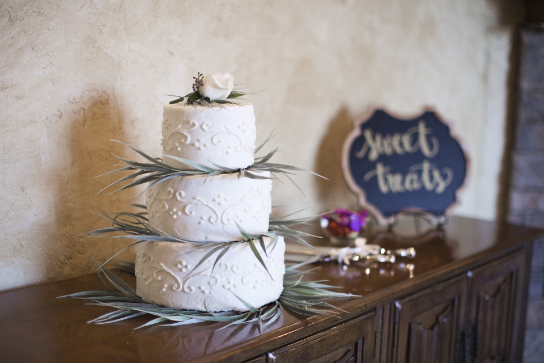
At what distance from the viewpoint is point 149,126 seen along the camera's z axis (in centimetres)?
149

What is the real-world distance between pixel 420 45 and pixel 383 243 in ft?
3.58

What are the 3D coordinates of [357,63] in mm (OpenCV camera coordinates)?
(378, -520, 2080)

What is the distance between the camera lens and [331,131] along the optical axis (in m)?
2.03

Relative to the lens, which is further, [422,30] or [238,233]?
[422,30]

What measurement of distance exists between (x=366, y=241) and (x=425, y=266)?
0.31 m

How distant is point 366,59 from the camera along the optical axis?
6.91 ft

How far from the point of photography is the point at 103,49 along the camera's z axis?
136 centimetres

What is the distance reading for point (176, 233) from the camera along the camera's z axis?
3.64 ft

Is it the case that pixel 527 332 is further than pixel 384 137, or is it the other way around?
pixel 527 332

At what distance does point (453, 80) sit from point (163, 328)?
2.09 metres

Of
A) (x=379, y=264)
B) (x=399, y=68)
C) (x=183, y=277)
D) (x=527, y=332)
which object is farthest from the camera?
(x=527, y=332)

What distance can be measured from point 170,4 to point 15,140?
62 cm

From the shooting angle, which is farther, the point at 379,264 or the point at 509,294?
the point at 509,294

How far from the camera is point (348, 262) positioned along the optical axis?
60.6 inches

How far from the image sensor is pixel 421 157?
81.9 inches

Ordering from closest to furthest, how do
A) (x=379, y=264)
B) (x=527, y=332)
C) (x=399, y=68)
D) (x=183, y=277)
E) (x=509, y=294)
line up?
1. (x=183, y=277)
2. (x=379, y=264)
3. (x=509, y=294)
4. (x=399, y=68)
5. (x=527, y=332)

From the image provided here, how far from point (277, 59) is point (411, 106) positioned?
0.87 m

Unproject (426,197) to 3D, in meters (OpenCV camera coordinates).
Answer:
(0.68, 0.07, 2.07)

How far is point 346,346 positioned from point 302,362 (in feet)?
0.56

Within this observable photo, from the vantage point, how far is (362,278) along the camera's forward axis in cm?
139

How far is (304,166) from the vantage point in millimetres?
1949

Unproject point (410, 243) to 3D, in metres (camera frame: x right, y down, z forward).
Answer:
(0.52, 0.23, 1.79)
